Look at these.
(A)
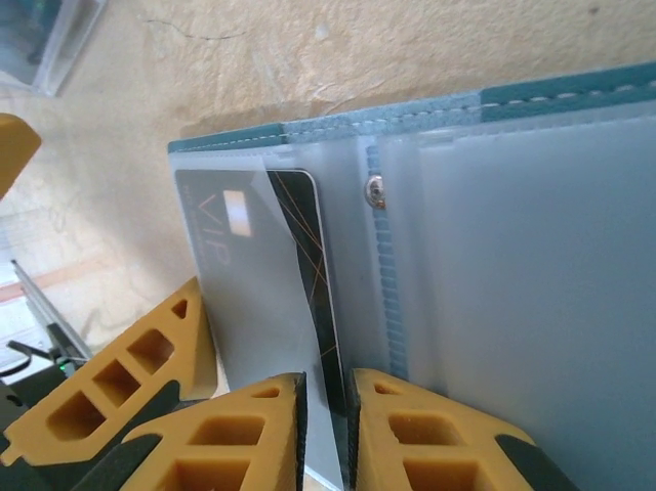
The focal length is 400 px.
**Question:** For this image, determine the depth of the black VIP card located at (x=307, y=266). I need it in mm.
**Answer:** Around 91 mm

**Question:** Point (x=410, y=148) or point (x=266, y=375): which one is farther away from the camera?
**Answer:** Point (x=266, y=375)

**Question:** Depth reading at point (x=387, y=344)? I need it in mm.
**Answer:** Around 85 mm

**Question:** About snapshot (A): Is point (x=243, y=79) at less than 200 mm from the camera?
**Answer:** Yes

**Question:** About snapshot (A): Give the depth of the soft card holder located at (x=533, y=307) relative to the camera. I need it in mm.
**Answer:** Around 61 mm

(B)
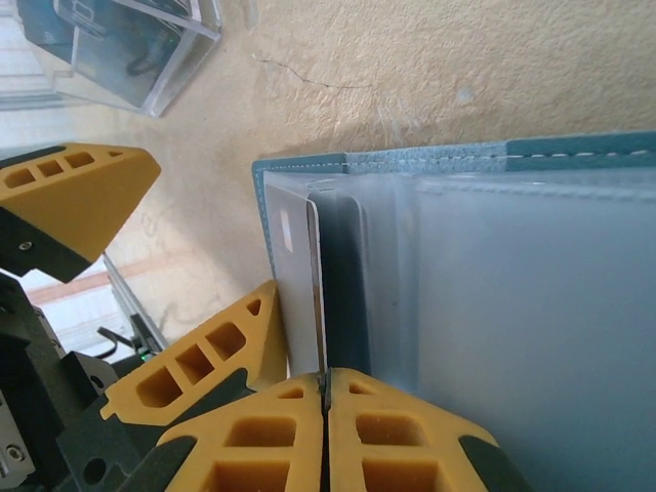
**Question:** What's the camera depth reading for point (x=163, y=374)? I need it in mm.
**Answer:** Around 119 mm

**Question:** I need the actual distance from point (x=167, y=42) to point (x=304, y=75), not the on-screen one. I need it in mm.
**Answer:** Around 74 mm

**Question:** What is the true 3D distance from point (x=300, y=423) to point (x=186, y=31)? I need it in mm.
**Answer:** Around 139 mm

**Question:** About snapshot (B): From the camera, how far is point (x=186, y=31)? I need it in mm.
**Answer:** Around 144 mm

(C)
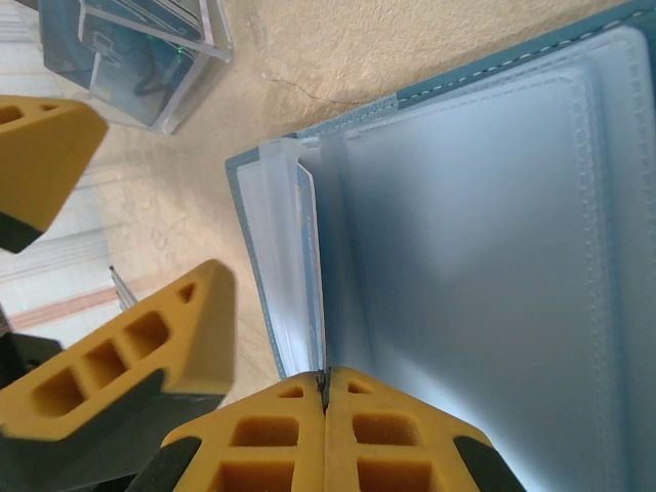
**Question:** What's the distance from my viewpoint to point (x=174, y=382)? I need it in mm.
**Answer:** Around 99 mm

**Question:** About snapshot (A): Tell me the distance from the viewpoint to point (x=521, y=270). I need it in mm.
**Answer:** Around 61 mm

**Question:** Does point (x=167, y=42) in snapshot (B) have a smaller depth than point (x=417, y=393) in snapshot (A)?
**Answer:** No

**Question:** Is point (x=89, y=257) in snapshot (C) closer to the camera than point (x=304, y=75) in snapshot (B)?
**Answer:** No

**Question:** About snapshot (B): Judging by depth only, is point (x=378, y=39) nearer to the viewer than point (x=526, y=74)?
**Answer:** No

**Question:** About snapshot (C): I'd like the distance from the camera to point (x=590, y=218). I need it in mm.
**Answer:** Around 63 mm

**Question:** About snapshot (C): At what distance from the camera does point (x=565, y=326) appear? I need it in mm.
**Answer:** Around 72 mm

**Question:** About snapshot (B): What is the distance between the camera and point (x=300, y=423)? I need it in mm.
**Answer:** Around 68 mm

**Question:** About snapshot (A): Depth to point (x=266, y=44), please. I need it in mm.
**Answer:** Around 90 mm

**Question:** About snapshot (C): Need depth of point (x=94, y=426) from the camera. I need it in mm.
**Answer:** Around 92 mm

